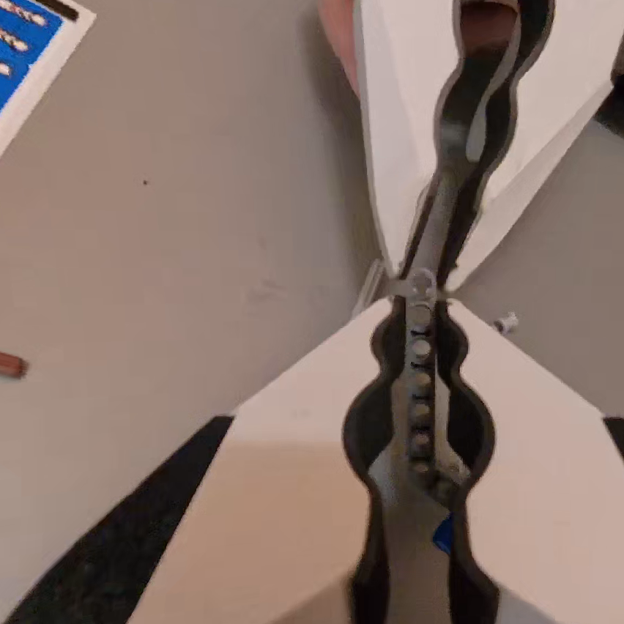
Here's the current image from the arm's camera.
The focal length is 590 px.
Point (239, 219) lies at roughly 18 centimetres from the camera.
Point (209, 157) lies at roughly 19 centimetres from the camera.
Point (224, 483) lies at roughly 9 centimetres from the camera.
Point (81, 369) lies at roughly 15 centimetres from the camera.
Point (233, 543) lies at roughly 8 centimetres from the camera.
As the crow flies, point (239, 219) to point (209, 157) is 2 centimetres.
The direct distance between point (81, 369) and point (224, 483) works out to 8 centimetres.
